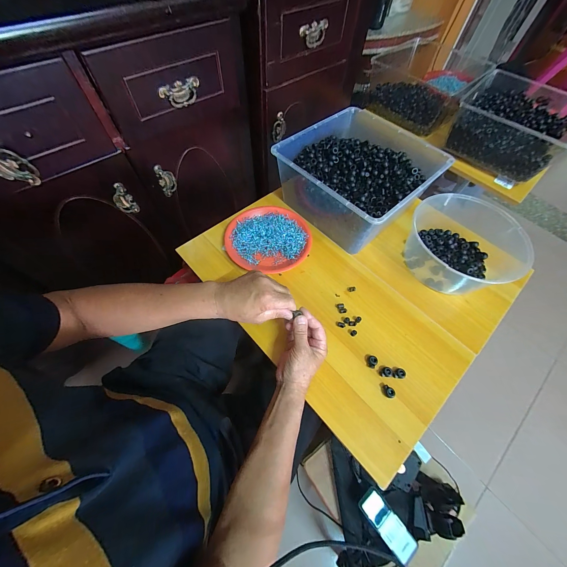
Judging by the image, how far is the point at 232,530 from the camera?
298mm

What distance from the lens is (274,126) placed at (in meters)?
0.712

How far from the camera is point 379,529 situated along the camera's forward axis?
20.17 inches

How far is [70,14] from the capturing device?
0.349 m

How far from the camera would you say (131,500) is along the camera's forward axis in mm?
226

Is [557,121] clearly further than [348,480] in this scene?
Yes

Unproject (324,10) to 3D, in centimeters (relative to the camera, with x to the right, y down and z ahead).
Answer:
(9.7, -65.3, 59.1)

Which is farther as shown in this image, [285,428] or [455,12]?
[455,12]

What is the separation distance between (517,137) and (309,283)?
84.9cm

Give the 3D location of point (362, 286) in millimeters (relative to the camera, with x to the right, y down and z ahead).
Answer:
(175, 6, 545)

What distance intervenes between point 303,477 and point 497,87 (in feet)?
4.877

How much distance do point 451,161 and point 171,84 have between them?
0.620m

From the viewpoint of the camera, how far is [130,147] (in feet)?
1.782

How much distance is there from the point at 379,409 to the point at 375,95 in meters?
1.092

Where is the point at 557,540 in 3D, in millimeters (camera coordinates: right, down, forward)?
(1054, 987, 948)

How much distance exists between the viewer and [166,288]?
387 millimetres

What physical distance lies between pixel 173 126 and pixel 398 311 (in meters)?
0.643

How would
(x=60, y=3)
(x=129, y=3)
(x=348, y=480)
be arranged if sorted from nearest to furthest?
1. (x=60, y=3)
2. (x=129, y=3)
3. (x=348, y=480)

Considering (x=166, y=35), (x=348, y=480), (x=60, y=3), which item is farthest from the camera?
(x=348, y=480)

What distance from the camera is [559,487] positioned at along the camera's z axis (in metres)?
1.070

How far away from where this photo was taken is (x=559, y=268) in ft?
3.911

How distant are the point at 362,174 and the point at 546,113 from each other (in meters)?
0.744

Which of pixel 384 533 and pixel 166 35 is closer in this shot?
pixel 166 35
